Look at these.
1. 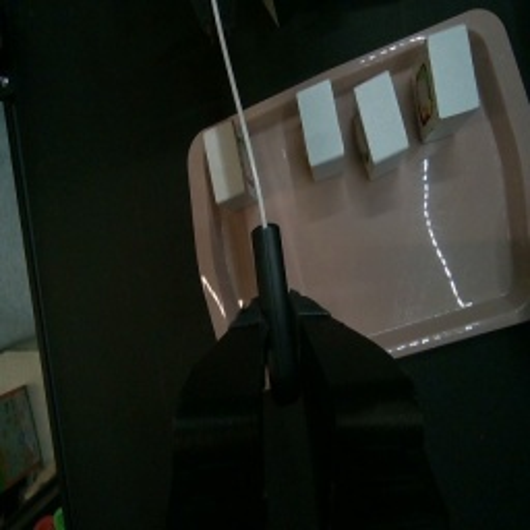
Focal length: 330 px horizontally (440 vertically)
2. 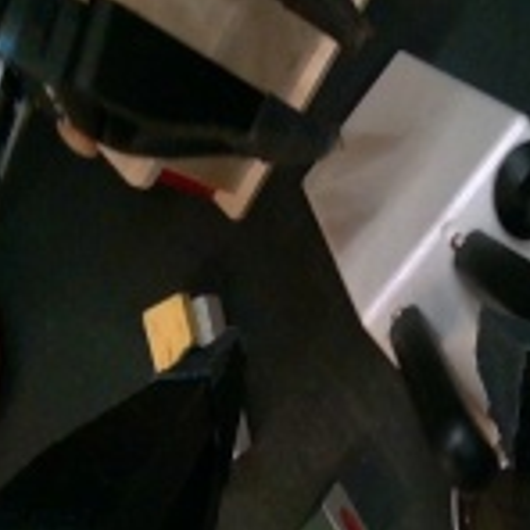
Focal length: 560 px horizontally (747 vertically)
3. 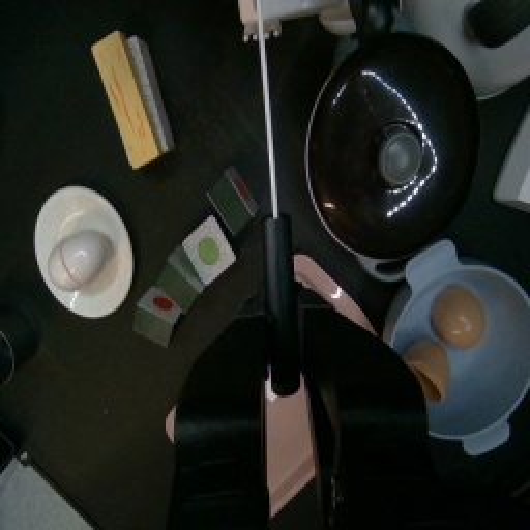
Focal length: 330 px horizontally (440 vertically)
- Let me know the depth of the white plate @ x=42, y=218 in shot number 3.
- The white plate @ x=42, y=218 in shot number 3 sits about 316 mm away.
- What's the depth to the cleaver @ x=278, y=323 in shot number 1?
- The camera is 112 mm from the cleaver @ x=278, y=323 in shot number 1.
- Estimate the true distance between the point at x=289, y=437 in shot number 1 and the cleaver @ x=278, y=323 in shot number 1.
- ~141 mm
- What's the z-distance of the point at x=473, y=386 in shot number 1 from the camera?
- Its depth is about 202 mm.
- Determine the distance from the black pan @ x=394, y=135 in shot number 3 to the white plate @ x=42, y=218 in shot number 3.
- approx 321 mm
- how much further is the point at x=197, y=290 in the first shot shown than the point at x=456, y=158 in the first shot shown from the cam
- Something like 37 mm.
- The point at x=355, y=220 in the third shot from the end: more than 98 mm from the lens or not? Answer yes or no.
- yes
